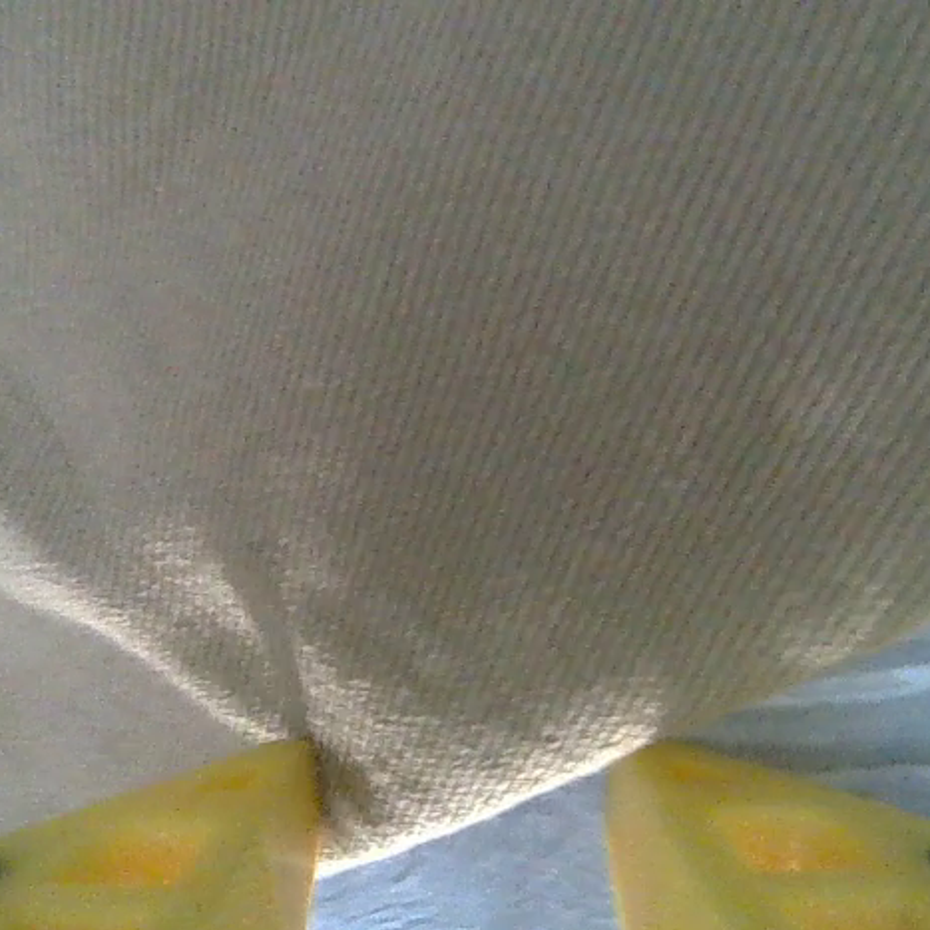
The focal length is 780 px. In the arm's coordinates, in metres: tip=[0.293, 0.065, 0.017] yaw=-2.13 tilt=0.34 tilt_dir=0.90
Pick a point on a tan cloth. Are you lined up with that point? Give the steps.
Tan cloth: pixel (486, 387)
Spot straight below the gripper: (461, 773)
Error right in the image ≈ 0.002 m
Error up in the image ≈ 0.047 m
Image right, in the arm's axes = (cos(yaw), sin(yaw)) = (cos(-2.13), sin(-2.13)) = (-0.531, -0.848)
Image up, in the arm's axes = (-sin(yaw), cos(yaw)) = (0.848, -0.531)
Move = error right × image right + error up × image up = 0.002 × (-0.531, -0.848) + 0.047 × (0.848, -0.531) = (0.039, -0.027) m
Goal = tip + move = (0.293, 0.065) + (0.039, -0.027) = (0.332, 0.038) m
Length of the move = √(0.039² + (-0.027)²) = 0.047 m
Lined up (within 0.02 m)? 0.047 ≥ 0.02, so no
